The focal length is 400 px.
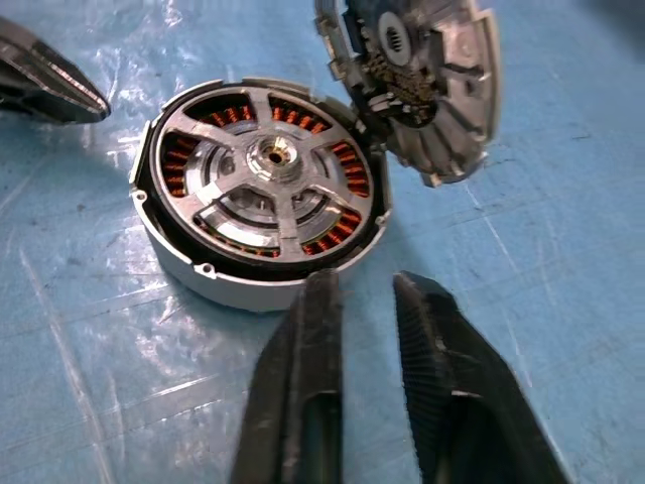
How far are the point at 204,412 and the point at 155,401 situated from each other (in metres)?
0.016

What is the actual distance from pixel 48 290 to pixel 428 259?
0.153m

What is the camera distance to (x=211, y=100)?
15.2 cm

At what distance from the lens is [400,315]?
0.290 ft

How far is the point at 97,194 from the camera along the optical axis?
0.546ft

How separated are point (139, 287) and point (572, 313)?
18.8 cm

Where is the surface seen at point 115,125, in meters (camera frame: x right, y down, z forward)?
(-0.094, -0.054, 0.182)

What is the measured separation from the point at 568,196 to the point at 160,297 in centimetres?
21.4

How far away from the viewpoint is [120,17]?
0.216 metres

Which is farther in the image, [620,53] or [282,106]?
[620,53]

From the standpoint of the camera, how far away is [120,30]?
0.211 meters

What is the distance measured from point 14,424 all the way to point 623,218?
0.950 feet

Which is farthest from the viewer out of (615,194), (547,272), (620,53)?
(620,53)

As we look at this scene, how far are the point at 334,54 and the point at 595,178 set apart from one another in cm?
17.7

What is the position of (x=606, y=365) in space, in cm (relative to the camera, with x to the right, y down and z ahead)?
(12.5, 5.3, 17.1)

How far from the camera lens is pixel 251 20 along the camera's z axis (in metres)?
0.240

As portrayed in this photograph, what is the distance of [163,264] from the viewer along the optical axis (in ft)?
0.489

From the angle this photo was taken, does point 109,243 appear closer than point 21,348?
No

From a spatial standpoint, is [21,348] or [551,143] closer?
[21,348]

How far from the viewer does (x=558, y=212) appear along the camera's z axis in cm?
21.0

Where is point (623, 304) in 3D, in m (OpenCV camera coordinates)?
(0.146, 0.029, 0.189)

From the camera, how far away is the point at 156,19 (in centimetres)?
22.2

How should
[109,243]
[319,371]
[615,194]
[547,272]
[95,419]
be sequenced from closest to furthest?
[319,371], [95,419], [109,243], [547,272], [615,194]
